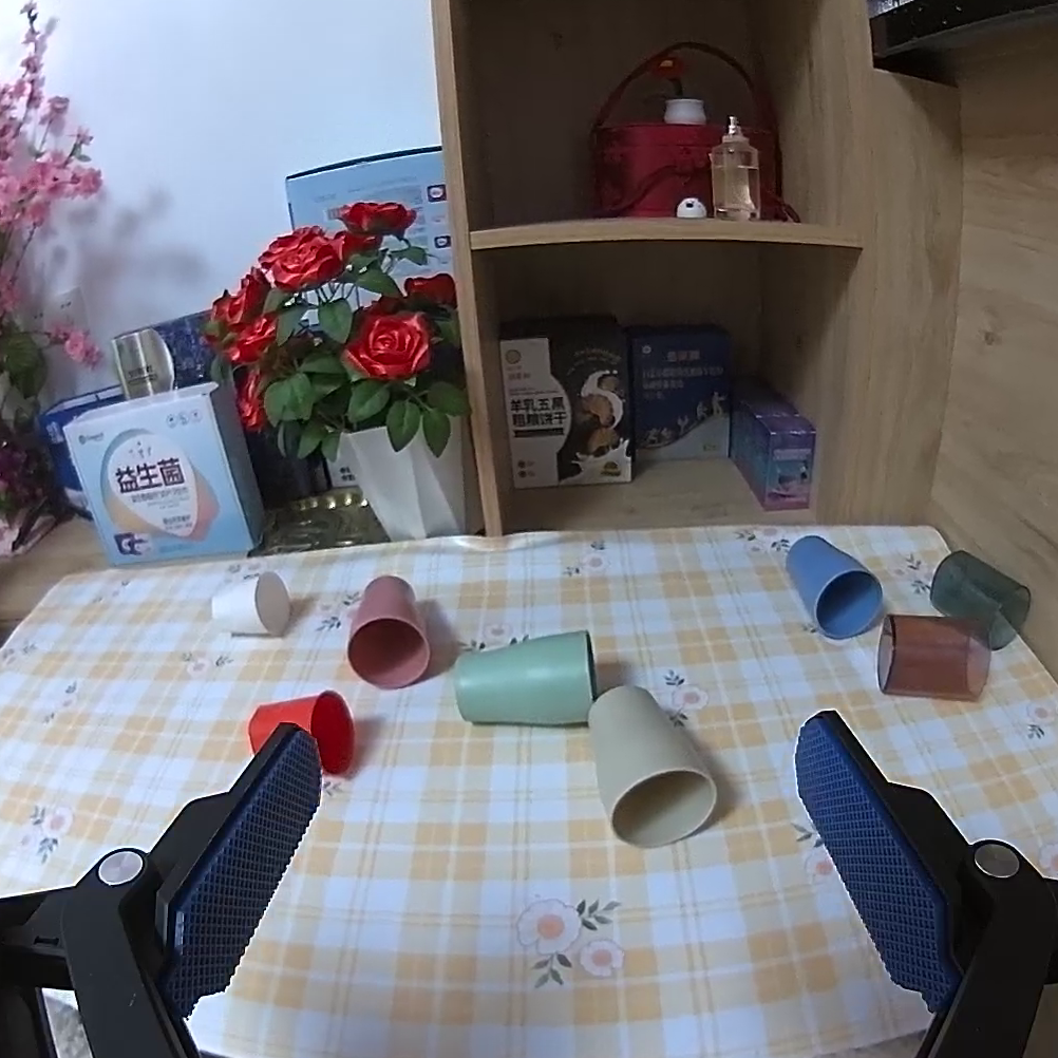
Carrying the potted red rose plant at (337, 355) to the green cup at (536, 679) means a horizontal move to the right in the frame.
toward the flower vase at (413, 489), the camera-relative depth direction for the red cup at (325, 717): farther
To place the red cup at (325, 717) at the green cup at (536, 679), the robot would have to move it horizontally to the right in the image.
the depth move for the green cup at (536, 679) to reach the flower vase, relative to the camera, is farther
